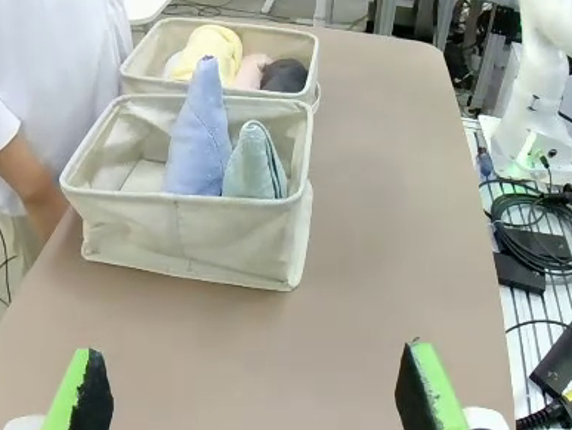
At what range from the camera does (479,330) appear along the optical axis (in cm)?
61.2

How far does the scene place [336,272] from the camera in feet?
2.183

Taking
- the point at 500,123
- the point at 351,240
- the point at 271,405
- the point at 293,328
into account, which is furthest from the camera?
the point at 500,123

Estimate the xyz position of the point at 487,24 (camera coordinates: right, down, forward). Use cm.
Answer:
(109.4, -101.4, 262.2)

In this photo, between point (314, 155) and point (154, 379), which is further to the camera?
point (314, 155)

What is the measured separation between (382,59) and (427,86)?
0.132 metres

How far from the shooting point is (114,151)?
2.381 ft

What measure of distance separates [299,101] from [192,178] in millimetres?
187

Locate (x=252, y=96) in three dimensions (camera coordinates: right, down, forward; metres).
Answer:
(-0.045, -0.161, 0.717)

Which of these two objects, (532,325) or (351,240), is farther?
(532,325)

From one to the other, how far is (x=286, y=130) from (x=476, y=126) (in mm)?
680

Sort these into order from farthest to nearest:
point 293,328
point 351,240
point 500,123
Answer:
point 500,123 → point 351,240 → point 293,328

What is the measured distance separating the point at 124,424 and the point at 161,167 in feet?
1.316

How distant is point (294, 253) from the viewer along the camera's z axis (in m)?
0.648

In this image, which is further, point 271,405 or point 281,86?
point 281,86

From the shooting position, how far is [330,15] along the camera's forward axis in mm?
2683

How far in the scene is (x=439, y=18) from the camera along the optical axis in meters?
2.585

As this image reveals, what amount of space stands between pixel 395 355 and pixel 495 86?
230.2 cm

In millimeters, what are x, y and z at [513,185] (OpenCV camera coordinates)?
(484, -62, 1066)

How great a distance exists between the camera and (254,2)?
3853mm

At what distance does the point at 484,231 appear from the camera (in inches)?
29.29

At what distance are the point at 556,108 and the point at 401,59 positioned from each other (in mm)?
359

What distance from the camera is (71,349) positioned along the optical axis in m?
0.546
